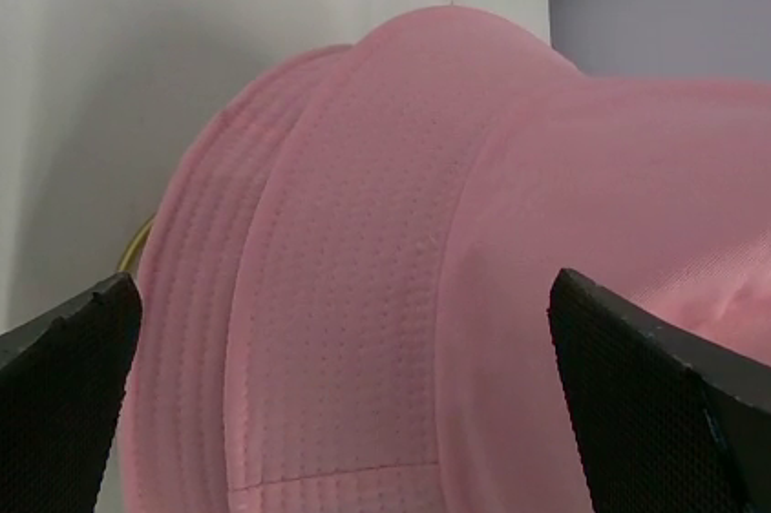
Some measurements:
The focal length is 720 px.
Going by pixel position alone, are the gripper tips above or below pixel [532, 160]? below
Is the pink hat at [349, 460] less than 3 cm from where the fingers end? nope
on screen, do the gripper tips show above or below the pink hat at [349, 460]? above
